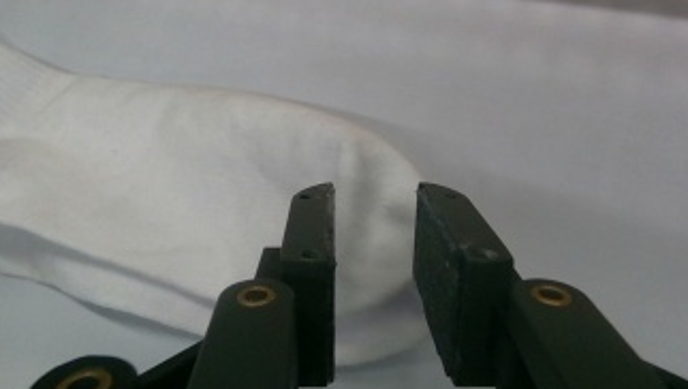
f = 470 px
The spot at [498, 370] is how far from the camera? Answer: Approximately 2.9 inches.
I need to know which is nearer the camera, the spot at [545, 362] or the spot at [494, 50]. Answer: It looks like the spot at [545, 362] is nearer.
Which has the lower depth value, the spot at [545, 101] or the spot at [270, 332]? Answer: That's the spot at [270, 332].
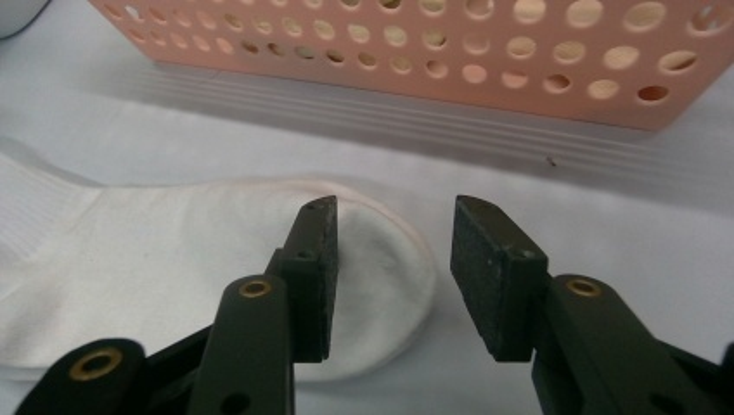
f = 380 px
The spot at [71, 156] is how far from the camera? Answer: Approximately 8.2 inches.
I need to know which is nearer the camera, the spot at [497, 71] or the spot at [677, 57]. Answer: It looks like the spot at [677, 57] is nearer.
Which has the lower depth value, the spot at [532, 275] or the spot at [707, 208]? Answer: That's the spot at [532, 275].
